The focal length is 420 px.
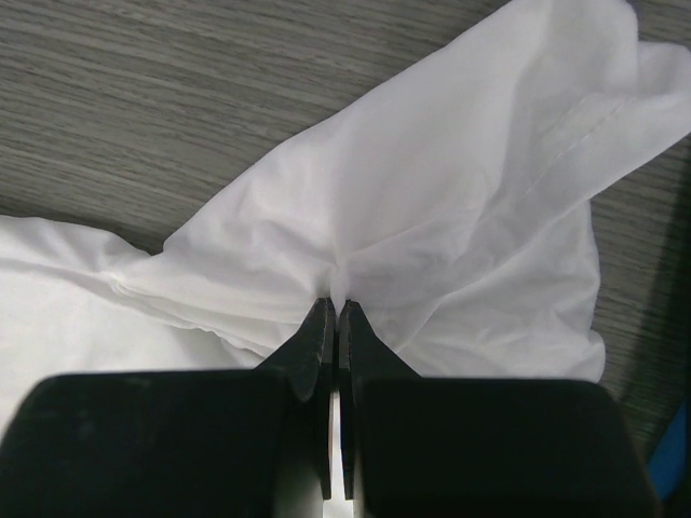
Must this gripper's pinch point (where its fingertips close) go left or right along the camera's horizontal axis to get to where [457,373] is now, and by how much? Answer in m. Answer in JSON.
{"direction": "right", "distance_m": 0.044}

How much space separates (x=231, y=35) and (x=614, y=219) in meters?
0.14

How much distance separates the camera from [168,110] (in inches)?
5.65

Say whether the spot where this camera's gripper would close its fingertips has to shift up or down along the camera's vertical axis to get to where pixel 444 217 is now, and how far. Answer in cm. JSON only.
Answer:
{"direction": "up", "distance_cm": 3.2}

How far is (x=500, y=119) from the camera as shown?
0.13m

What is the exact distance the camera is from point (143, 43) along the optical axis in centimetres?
13.7

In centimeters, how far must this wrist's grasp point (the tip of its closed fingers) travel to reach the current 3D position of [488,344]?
5.5

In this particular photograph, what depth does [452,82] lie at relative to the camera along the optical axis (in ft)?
0.41

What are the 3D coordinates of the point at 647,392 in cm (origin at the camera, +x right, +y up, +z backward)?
(11.1, -5.0, -15.5)

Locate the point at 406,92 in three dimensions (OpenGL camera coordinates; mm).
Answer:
(18, 51, -129)

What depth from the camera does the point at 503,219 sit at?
0.449 feet

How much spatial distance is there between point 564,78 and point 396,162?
0.05m

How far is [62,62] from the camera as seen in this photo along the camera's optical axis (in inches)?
5.62

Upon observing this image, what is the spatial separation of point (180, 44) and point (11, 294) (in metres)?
0.12

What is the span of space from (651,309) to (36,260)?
226mm

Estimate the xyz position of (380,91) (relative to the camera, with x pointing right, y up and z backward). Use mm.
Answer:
(10, 51, -130)

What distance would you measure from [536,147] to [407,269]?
5.6 centimetres

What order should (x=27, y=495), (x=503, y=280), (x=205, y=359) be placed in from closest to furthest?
(x=27, y=495)
(x=503, y=280)
(x=205, y=359)

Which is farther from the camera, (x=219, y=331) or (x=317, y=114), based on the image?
(x=219, y=331)

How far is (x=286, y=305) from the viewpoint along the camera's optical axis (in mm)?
153

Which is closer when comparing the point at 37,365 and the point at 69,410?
the point at 69,410

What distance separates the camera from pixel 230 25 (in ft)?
0.43

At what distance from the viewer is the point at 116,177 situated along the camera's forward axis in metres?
0.15

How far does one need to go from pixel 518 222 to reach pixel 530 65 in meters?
0.05

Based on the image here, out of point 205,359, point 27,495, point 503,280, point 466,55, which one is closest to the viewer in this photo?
point 27,495

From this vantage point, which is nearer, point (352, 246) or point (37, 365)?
point (352, 246)

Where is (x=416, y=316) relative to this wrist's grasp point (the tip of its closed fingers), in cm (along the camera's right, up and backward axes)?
(2.7, -0.3, 0.0)
